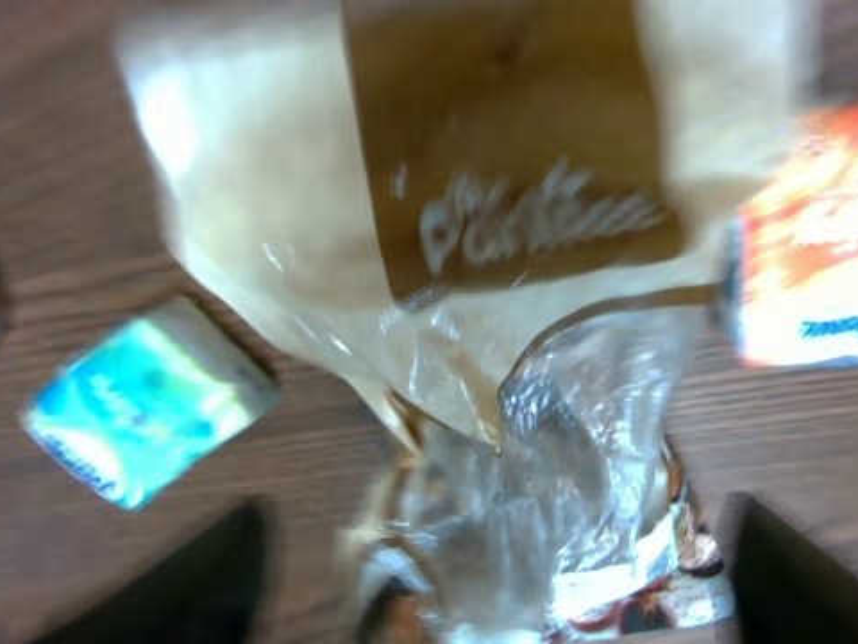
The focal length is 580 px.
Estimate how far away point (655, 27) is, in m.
0.16
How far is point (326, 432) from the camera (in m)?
0.23
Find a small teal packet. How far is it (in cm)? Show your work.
Pixel: (167, 390)
Endpoints: (64, 467), (230, 342)
Size in pixels = √((230 - 64)² + (467 - 342)²) = 208 px
Actual size ≈ 7.5 cm
Depth = focal length × actual size / size in pixels = 580 × 7.5 / 208 = 20.9 cm
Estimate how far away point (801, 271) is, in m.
0.16
